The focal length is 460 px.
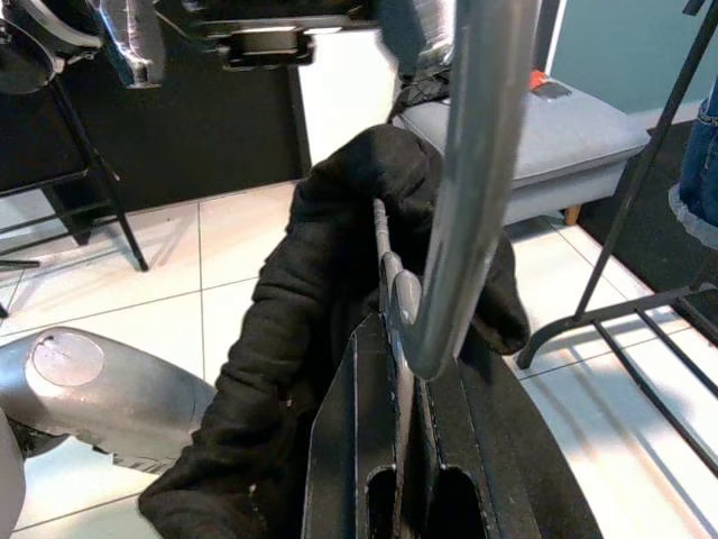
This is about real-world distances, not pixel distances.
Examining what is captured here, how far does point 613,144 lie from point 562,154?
4.59 inches

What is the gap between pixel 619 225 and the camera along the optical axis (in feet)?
2.25

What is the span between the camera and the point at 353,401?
7.2 cm

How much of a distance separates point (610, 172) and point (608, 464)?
0.61 meters

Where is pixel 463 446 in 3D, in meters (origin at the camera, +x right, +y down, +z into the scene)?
(0.015, 0.026, 0.065)

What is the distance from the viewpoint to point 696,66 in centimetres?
55.4

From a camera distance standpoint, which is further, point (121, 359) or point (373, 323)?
point (121, 359)

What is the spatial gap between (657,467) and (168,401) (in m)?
0.86

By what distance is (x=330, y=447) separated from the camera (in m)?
0.07

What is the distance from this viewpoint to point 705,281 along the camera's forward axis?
91.4 cm

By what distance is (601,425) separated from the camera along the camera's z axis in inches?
34.63

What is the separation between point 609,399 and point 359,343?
3.303 ft

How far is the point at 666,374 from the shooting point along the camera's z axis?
93.1 cm

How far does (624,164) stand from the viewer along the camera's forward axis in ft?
3.30

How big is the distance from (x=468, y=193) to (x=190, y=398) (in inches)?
15.75

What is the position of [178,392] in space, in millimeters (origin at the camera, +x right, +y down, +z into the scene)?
(-156, 110, 396)

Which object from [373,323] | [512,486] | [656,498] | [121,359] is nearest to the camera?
[512,486]

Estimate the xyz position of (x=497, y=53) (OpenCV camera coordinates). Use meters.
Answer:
(0.019, -0.029, 0.061)

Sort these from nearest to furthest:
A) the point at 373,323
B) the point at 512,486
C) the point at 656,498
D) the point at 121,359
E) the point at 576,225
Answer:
the point at 512,486, the point at 373,323, the point at 121,359, the point at 656,498, the point at 576,225

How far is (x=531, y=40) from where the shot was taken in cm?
6.3

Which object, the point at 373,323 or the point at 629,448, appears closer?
the point at 373,323

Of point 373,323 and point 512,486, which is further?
point 373,323

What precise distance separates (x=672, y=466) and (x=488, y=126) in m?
1.00
